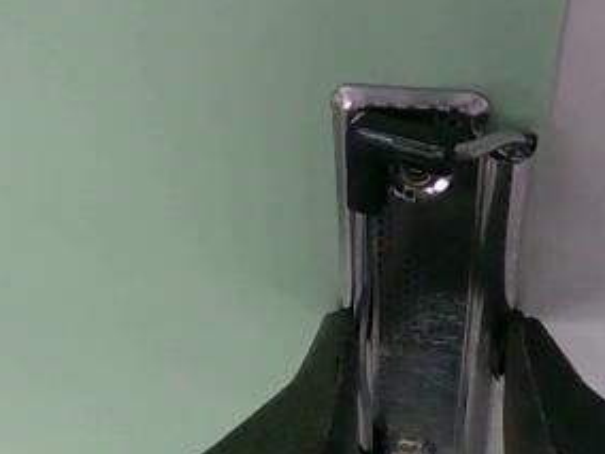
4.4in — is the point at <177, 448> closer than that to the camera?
No
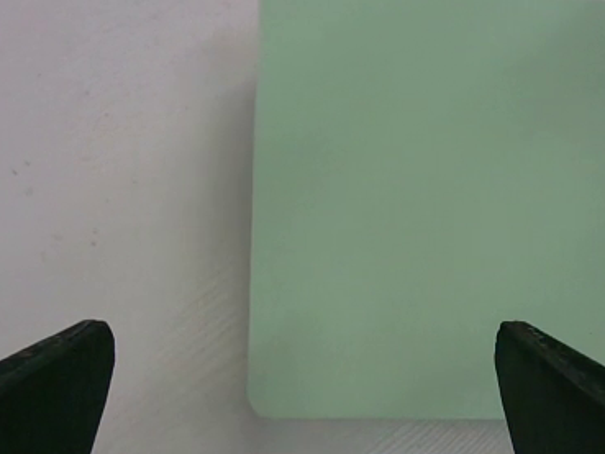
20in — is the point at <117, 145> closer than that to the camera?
Yes
